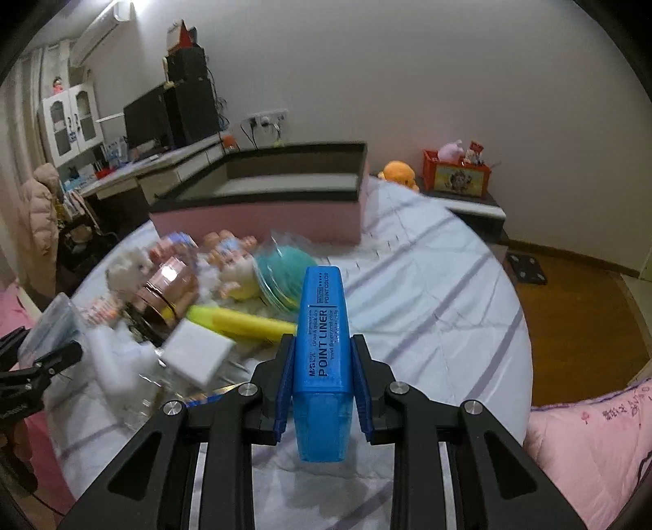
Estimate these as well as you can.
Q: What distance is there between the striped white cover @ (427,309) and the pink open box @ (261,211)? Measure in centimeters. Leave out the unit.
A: 18.4
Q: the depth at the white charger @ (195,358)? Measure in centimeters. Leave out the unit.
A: 14.4
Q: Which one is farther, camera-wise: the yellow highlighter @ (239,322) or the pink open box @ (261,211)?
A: pink open box
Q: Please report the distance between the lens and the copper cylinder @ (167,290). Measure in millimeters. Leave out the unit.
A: 181
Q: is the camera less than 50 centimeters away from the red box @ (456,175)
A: No.
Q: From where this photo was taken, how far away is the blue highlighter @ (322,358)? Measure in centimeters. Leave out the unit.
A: 10.2
